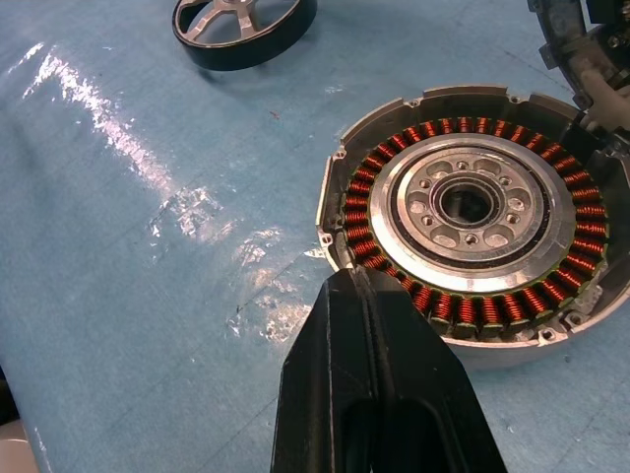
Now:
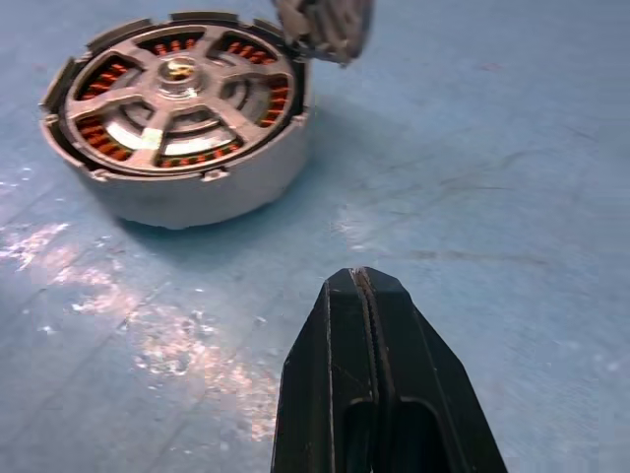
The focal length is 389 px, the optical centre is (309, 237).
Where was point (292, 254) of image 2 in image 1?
[569, 387]
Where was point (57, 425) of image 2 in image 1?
out of view
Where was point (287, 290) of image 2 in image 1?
[567, 433]
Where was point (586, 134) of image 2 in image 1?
out of view
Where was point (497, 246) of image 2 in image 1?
out of view
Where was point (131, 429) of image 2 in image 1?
out of view
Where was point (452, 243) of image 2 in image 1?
out of view
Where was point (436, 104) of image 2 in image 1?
out of view
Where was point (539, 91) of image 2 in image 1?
out of view
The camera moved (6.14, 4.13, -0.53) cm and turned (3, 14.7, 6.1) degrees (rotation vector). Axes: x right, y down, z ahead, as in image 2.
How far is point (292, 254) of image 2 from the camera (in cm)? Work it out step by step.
In image 1: (569, 387)
Lens distortion: small
Without the rotation = (569, 387) rotated by (-3, -14.7, -6.1) degrees = (460, 370)
Parallax in x = 460 - 292 = 168 px
Pixels from centre = 460 - 309 = 151 px
Depth = (focal length · move right - pixels from centre · move ahead) / parallax = (389 · 6.14 - 151 · (-0.53)) / 168 = (2388.46 - (-80.03)) / 168 = 2468.49 / 168 = 14.7 cm
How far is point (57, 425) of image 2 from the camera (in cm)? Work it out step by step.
In image 1: out of view, so can't triangulate
Depth by eye ≈ 11.6 cm
